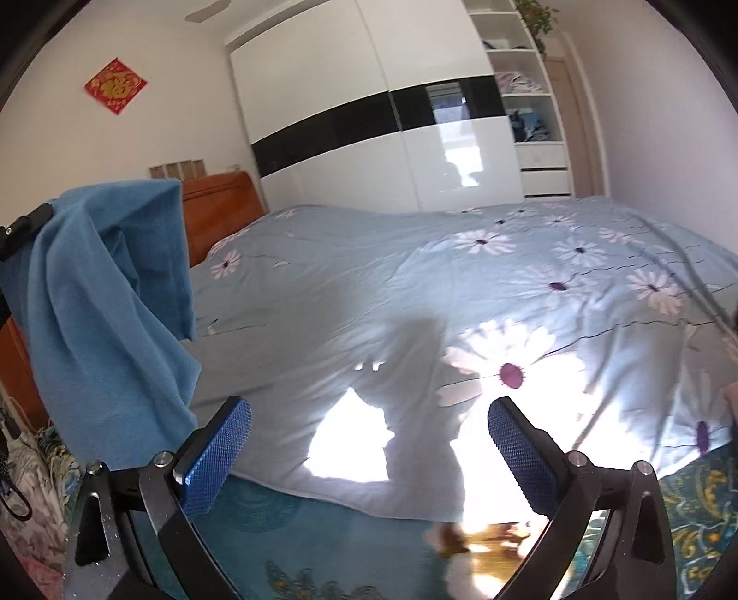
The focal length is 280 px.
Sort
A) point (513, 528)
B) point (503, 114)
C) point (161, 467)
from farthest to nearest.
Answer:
point (503, 114) > point (513, 528) > point (161, 467)

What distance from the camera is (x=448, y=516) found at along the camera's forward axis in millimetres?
194

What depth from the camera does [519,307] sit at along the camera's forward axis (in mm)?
434

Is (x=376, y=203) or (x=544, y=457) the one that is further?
(x=376, y=203)

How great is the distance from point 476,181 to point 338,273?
1.20 metres

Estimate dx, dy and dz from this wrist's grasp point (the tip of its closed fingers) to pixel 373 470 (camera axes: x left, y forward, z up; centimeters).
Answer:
(-0.5, 12.7, -11.7)

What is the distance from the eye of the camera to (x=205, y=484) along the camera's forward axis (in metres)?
0.06

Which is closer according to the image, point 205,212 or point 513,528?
point 513,528

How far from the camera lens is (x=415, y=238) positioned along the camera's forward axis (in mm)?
992

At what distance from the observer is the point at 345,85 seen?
1334mm

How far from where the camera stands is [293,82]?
1.37 m

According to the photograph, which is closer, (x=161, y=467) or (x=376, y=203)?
(x=161, y=467)

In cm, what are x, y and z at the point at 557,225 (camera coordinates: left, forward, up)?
(-65.7, 78.0, 32.0)

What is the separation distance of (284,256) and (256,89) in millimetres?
1535

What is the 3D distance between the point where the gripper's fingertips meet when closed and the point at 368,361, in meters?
0.30

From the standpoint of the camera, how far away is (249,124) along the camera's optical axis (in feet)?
5.20

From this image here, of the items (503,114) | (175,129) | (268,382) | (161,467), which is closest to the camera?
(161,467)

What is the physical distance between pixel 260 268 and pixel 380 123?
1.20 meters

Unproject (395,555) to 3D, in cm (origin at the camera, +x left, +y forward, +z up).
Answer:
(-2.4, 17.8, -20.4)

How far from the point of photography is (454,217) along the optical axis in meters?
1.16

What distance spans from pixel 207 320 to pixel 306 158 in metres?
1.38

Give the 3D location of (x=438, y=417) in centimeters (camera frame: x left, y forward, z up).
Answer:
(-7.8, 29.3, -11.0)

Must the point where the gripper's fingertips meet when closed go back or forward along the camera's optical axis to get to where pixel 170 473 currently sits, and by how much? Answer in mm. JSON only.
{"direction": "back", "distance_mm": 74}

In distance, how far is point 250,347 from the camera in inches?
23.11

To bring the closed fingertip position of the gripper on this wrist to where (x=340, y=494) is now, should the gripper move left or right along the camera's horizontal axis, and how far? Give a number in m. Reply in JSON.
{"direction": "left", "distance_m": 0.028}

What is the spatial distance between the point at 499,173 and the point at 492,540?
1.78 m

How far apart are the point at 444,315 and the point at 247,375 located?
1.235 feet
